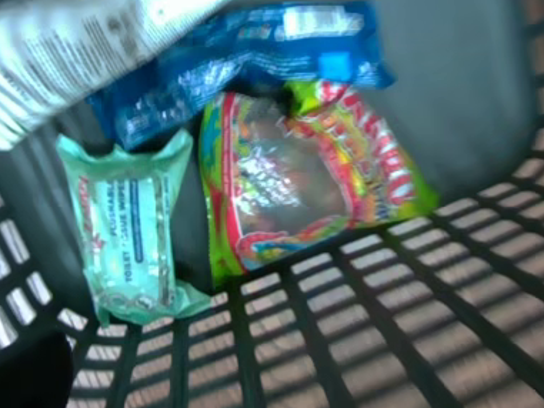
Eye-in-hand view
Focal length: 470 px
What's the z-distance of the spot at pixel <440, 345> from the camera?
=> 8.0 inches
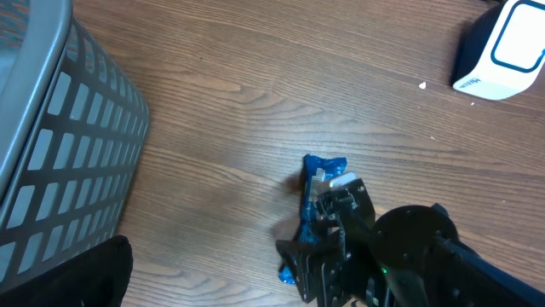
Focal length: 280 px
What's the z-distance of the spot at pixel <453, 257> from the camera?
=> 2.9 inches
